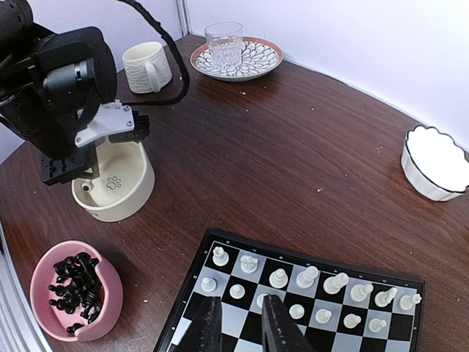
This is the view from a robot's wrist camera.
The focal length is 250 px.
The forward offset of the black chessmen located at [82, 290] from the gripper's fingertips along the approach axis is 9.7cm.
Relative to my fingers, the white scalloped bowl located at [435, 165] is on my right.
Laterally, the black chessmen located at [82, 290] lies away from the gripper tips by 18.8cm left.
Seen from the wrist camera, the white chessmen located at [334, 282] is offset from the fingertips by 9.3cm right.
Along where the gripper points, the separation between its tips and the white chessmen located at [334, 282] is 9.4cm.
